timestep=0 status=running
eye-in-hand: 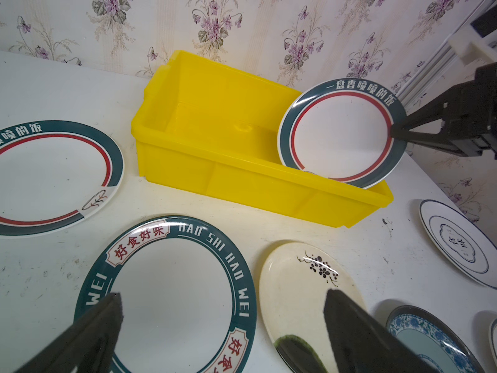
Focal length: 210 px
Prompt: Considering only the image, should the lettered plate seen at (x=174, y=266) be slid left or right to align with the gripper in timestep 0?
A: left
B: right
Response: B

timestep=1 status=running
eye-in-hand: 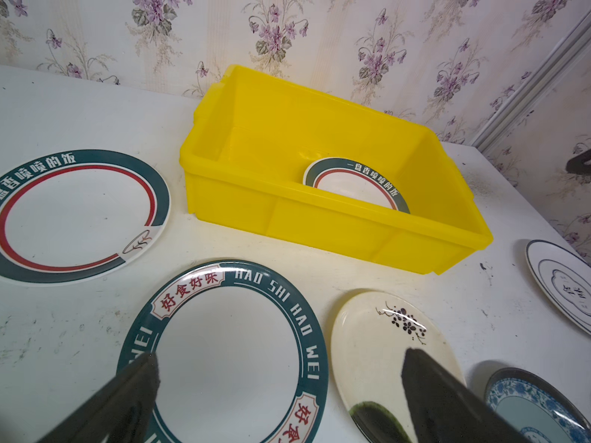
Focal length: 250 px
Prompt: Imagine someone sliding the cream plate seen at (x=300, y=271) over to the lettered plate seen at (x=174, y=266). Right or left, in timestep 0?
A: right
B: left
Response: B

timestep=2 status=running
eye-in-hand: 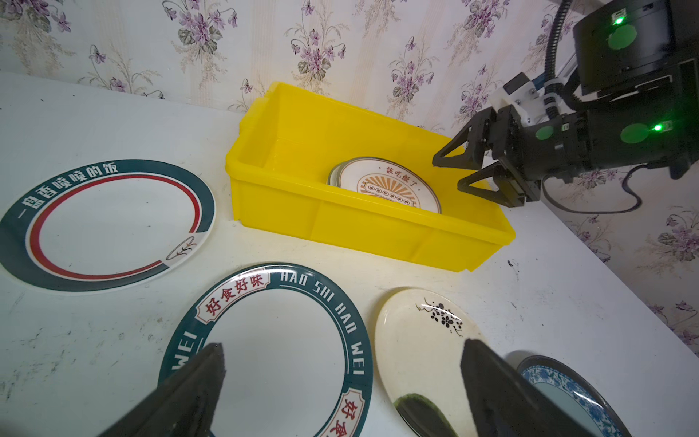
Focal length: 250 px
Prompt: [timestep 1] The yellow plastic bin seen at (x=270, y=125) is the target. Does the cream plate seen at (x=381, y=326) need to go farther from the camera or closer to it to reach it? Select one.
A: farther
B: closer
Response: A

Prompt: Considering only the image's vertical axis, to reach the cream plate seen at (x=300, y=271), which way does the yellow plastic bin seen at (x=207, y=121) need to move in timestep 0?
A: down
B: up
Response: A

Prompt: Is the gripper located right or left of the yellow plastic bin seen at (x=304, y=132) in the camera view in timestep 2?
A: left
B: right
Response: B

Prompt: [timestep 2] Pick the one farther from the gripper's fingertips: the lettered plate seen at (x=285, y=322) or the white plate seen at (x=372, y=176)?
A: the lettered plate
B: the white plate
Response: B

